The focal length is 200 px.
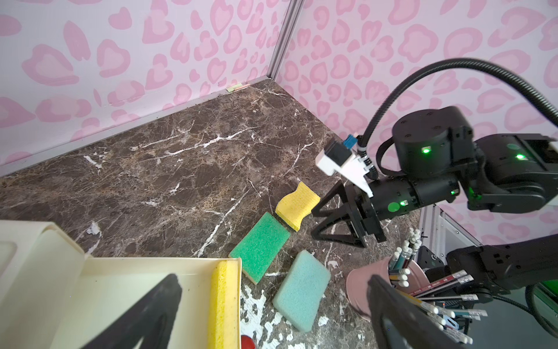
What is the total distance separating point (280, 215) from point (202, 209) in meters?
0.163

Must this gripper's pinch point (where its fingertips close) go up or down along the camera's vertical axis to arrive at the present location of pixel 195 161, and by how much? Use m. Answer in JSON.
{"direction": "up", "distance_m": 0.076}

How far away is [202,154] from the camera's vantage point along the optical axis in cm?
45.8

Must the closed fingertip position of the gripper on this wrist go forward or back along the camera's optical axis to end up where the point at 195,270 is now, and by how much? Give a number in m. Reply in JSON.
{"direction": "forward", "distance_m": 0.159}

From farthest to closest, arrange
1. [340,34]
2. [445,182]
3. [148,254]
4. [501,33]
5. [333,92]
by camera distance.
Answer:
[333,92], [340,34], [501,33], [148,254], [445,182]

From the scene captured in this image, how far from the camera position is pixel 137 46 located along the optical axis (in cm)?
38.0

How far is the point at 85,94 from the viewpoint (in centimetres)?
36.3

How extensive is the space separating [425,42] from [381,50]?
0.343 ft

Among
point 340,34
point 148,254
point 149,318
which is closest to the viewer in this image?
point 149,318

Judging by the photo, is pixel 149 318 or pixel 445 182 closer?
pixel 149 318

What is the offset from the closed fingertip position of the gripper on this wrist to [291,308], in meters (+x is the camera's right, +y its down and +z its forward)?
(0.030, 0.157, 0.225)

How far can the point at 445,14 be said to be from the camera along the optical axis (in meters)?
0.474

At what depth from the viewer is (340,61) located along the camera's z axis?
2.142 feet

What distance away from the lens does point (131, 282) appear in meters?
0.231

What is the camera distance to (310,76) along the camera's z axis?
73.6 cm

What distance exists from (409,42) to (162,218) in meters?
0.729

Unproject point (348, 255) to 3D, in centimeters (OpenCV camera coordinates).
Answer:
(17.5, 17.5, 44.8)

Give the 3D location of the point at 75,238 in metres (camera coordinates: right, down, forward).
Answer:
(-0.299, 0.092, 0.296)

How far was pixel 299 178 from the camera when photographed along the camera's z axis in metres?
0.523

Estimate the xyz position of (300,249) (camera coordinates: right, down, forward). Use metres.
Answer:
(0.058, 0.151, 0.413)

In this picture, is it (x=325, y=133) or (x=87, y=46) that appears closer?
(x=87, y=46)

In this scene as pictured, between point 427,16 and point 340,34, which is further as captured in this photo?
point 340,34

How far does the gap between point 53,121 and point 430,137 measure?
58.3cm

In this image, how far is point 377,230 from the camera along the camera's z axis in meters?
0.267

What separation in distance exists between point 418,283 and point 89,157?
0.652 metres

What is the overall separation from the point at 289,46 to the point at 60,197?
75.2 centimetres

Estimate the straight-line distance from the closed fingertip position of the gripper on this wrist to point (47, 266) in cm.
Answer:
15.5
